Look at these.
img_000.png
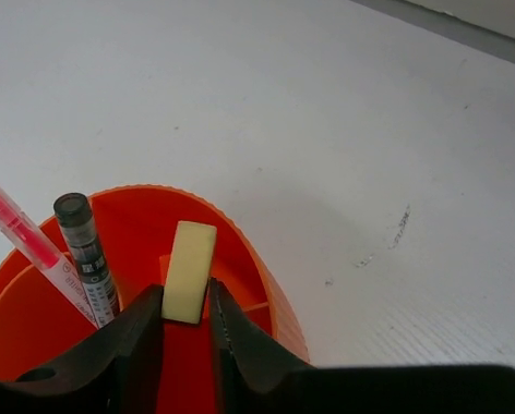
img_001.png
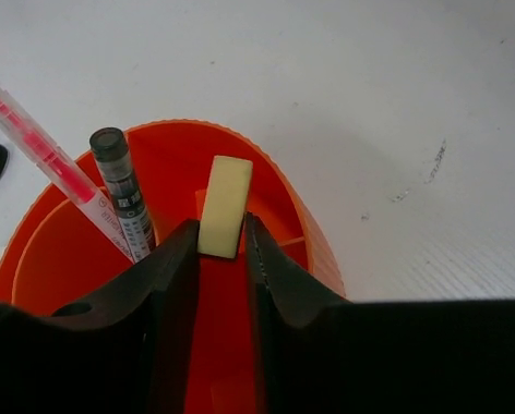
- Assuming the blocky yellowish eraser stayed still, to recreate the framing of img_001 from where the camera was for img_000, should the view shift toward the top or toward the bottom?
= toward the bottom
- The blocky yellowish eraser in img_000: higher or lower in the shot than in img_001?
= lower
